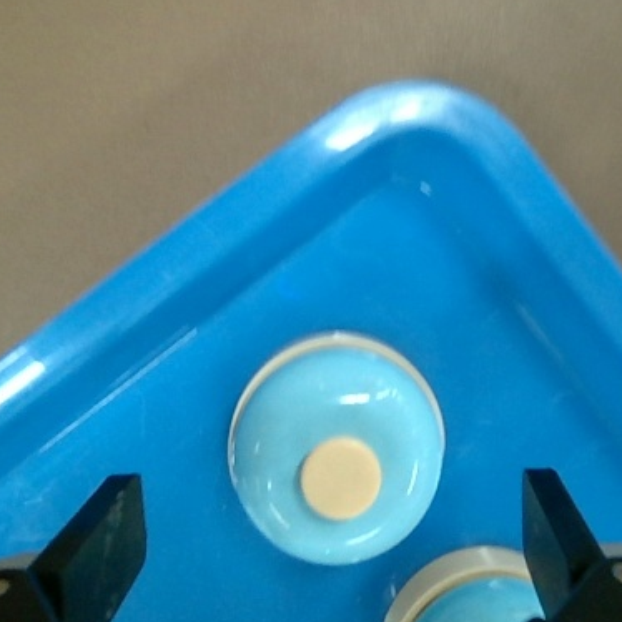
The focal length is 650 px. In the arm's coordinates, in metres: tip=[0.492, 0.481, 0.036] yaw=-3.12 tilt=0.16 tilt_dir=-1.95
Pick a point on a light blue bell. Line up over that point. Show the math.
Light blue bell: pixel (338, 469)
Spot straight below the gripper: (333, 481)
Error right in the picture ≈ 0.001 m
Error up in the picture ≈ 0.003 m
Picture right, in the arm's axes = (cos(yaw), sin(yaw)) = (cos(-3.12), sin(-3.12)) = (-1.000, -0.022)
Picture up, in the arm's axes = (-sin(yaw), cos(yaw)) = (0.022, -1.000)
Move = error right * picture right + error up * picture up = 0.001 * (-1.000, -0.022) + 0.003 * (0.022, -1.000) = (-0.001, -0.003) m
New position = tip + move = (0.492, 0.481) + (-0.001, -0.003) = (0.491, 0.478) m
Distance to move = sqrt((-0.001)^2 + (-0.003)^2) = 0.003 m
Already lined up (within 0.02 m)? 0.003 < 0.02, so yes
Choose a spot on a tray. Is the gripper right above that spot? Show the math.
Tray: pixel (406, 115)
Spot straight below the gripper: (333, 481)
Error right in the picture ≈ 0.021 m
Error up in the picture ≈ 0.097 m
Picture right, in the arm's axes = (cos(yaw), sin(yaw)) = (cos(-3.12), sin(-3.12)) = (-1.000, -0.022)
Picture up, in the arm's axes = (-sin(yaw), cos(yaw)) = (0.022, -1.000)
Move = error right * picture right + error up * picture up = 0.021 * (-1.000, -0.022) + 0.097 * (0.022, -1.000) = (-0.019, -0.097) m
New position = tip + move = (0.492, 0.481) + (-0.019, -0.097) = (0.473, 0.384) m
Distance to move = sqrt((-0.019)^2 + (-0.097)^2) = 0.099 m
Lined up (within 0.02 m)? 0.099 >= 0.02, so no
